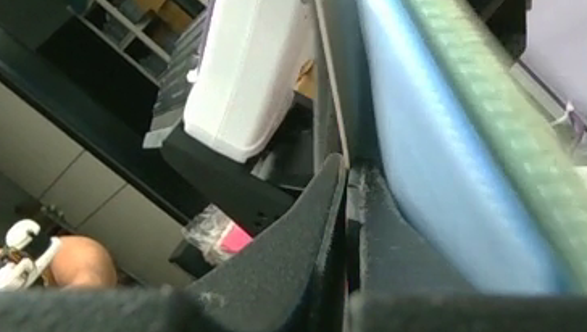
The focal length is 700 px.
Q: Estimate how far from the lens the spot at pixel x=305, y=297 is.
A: Close to 7.9 centimetres.
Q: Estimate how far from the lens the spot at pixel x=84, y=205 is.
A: Close to 443.0 centimetres.
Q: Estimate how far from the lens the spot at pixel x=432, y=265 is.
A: Close to 8.8 centimetres.
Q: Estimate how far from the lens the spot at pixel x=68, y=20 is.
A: Close to 464.0 centimetres.
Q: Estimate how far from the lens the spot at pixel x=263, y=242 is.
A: Close to 9.9 centimetres.
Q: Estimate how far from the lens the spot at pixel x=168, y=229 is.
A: Close to 437.2 centimetres.
